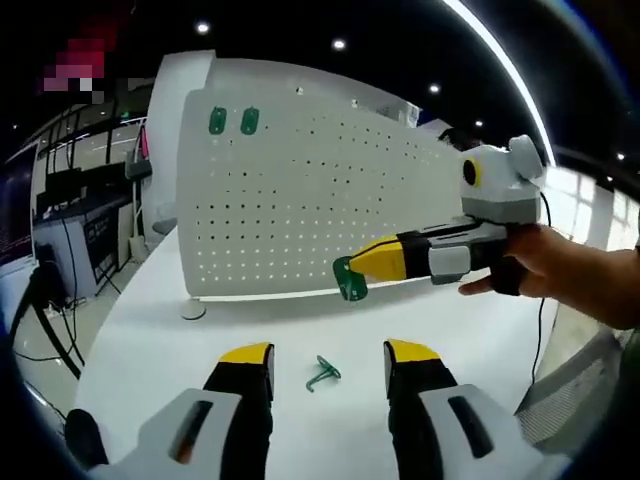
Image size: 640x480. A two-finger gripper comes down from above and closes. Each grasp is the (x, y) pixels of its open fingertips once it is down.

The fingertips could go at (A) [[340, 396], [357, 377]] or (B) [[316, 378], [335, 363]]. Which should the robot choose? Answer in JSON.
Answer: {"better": "B", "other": "misses"}

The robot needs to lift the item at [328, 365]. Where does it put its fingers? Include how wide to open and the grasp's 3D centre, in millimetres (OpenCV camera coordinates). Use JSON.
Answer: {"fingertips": [[318, 377], [334, 364]], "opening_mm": 33, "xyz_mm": [2, 167, 244]}

